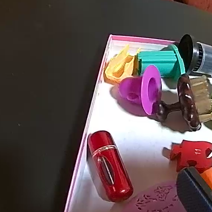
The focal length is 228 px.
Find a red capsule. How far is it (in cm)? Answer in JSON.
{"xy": [109, 168], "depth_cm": 20.1}
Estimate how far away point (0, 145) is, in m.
0.252
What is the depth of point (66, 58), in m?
0.344
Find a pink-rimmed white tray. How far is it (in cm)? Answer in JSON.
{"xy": [85, 138], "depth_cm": 22.4}
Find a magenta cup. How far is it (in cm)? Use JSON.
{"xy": [143, 91], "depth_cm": 23.7}
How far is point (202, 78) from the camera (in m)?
0.220
